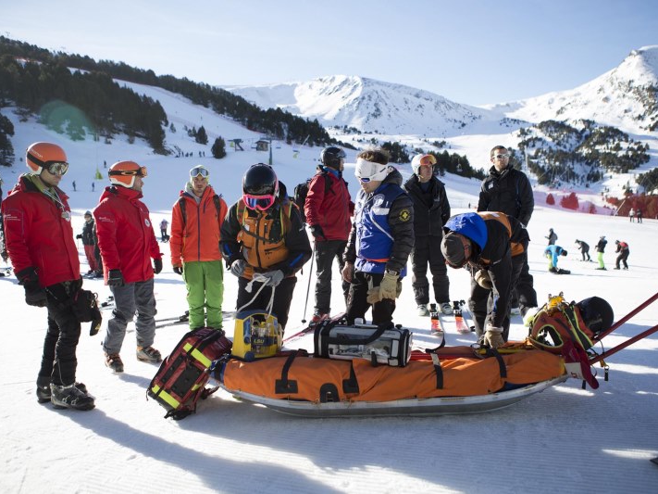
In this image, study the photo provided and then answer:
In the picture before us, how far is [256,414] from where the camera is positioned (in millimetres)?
2975

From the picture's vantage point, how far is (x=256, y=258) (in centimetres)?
365

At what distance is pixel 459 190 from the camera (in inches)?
1708

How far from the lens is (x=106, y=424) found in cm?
295

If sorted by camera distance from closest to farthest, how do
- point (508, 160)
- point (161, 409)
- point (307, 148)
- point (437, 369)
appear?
1. point (437, 369)
2. point (161, 409)
3. point (508, 160)
4. point (307, 148)

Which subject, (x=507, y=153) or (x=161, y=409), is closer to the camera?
(x=161, y=409)

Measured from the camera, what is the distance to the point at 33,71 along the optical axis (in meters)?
57.0

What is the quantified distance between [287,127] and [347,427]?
73977 mm

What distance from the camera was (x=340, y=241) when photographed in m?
5.06

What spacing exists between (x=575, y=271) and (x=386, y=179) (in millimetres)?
10192

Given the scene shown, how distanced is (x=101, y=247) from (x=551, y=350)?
392 cm

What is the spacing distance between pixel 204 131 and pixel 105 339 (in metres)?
60.4

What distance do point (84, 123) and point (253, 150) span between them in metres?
22.9

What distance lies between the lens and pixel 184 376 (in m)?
2.96

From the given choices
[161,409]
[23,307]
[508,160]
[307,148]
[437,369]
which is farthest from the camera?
[307,148]

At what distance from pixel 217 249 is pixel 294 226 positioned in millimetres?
1264

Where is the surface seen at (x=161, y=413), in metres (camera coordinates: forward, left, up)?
(3.08, 1.29, -1.29)

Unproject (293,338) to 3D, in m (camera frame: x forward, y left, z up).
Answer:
(4.59, 0.41, -1.06)

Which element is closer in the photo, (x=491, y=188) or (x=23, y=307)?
(x=491, y=188)

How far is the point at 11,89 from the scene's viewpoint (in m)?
52.8

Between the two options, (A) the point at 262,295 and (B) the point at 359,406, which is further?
(A) the point at 262,295

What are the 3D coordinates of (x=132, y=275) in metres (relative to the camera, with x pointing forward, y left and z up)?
(3.90, 1.92, -0.28)

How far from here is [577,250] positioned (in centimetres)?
1835
